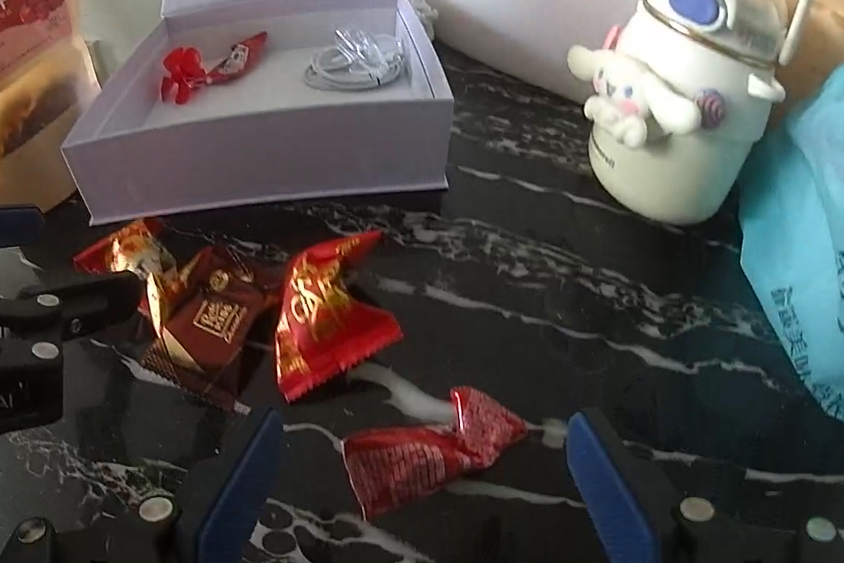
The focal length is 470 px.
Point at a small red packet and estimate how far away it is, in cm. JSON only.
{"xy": [326, 331], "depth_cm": 17.9}
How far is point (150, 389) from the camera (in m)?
0.18
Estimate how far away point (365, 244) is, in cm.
19.7
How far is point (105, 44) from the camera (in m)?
0.70
